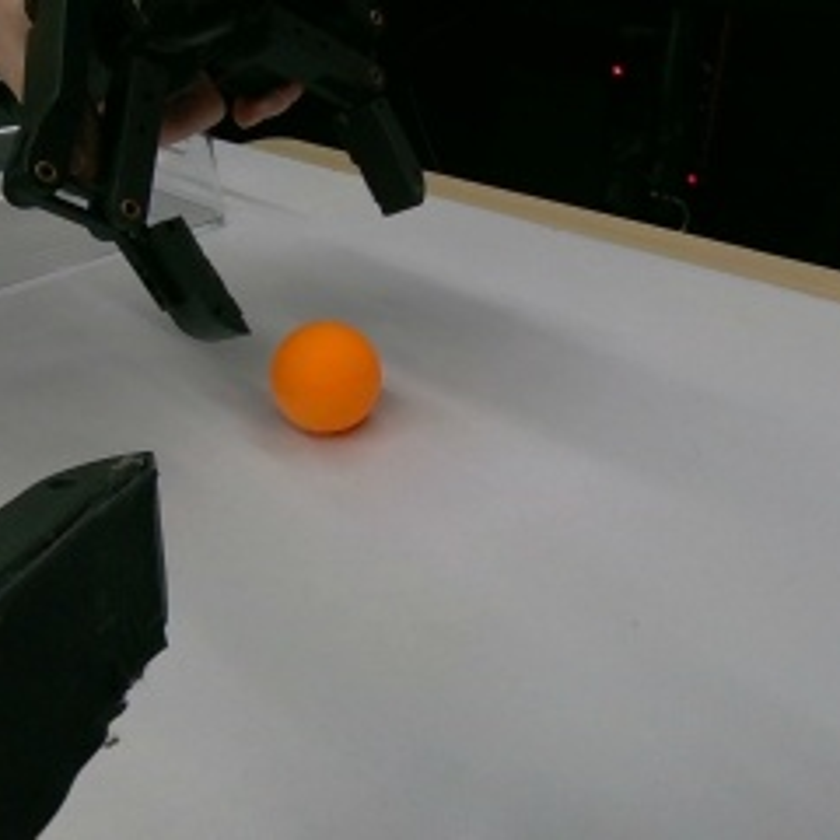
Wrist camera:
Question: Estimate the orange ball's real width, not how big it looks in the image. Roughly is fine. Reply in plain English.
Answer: Something like 37 millimetres.

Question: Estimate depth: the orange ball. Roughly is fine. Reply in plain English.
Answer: Depth: 260 millimetres.

